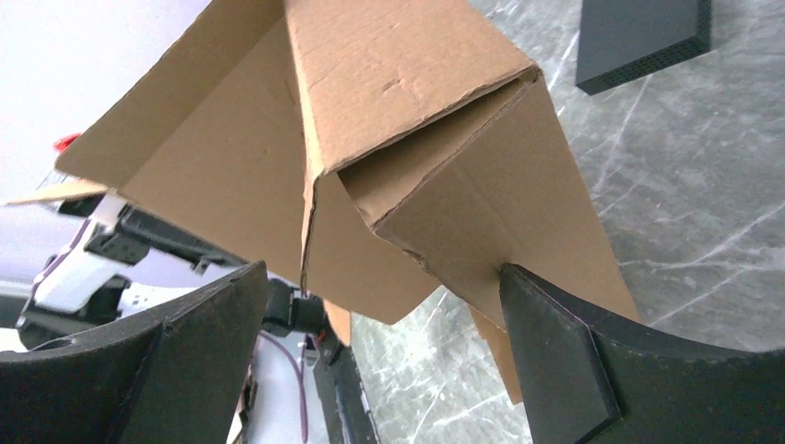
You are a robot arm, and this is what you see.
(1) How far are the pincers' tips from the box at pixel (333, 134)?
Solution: about 5.8cm
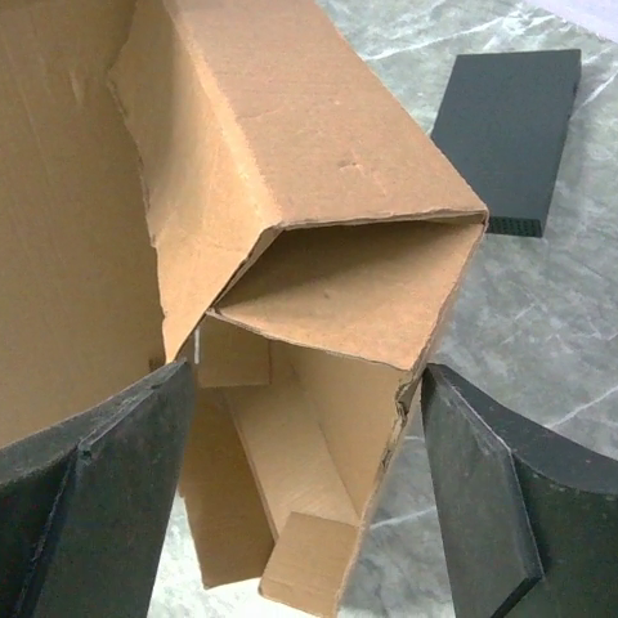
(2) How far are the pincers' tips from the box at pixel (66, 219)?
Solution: about 18.8cm
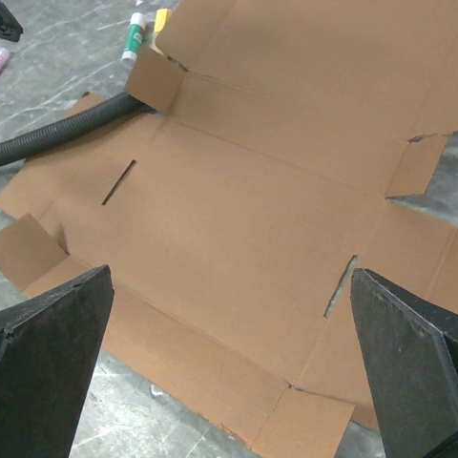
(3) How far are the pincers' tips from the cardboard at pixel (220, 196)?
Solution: about 26.5cm
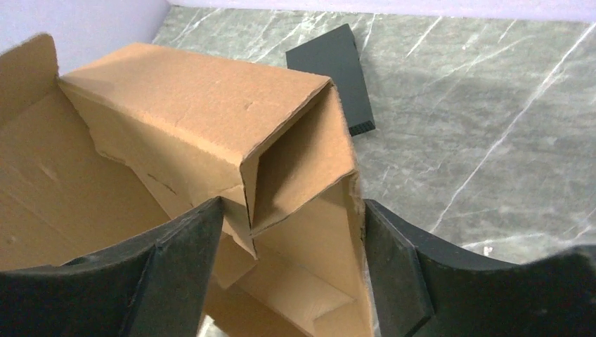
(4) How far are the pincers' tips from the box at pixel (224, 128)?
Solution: about 4.9cm
